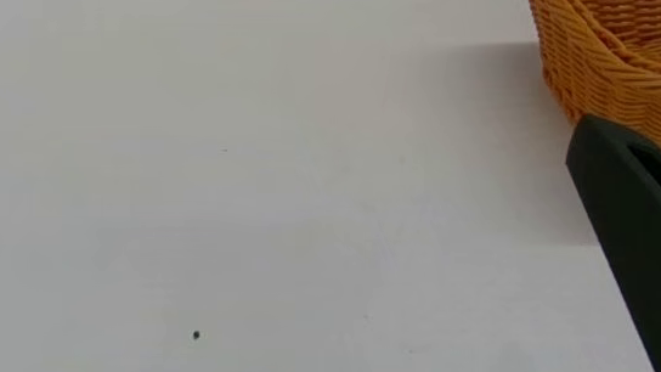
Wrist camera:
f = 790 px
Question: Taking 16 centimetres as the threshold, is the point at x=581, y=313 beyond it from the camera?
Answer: yes

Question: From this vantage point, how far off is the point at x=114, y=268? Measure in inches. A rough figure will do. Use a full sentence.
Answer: Seen from the camera, the point at x=114, y=268 lies at a depth of 15 inches.

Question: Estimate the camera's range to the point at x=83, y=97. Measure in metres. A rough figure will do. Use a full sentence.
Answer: The camera is separated from the point at x=83, y=97 by 0.50 metres.

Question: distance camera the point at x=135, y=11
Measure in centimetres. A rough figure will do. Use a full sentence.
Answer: The camera is separated from the point at x=135, y=11 by 59 centimetres.

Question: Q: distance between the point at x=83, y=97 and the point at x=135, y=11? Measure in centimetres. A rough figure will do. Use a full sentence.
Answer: The point at x=83, y=97 and the point at x=135, y=11 sit about 12 centimetres from each other.

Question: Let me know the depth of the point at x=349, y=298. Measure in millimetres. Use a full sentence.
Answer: In camera coordinates, the point at x=349, y=298 has a depth of 387 millimetres.

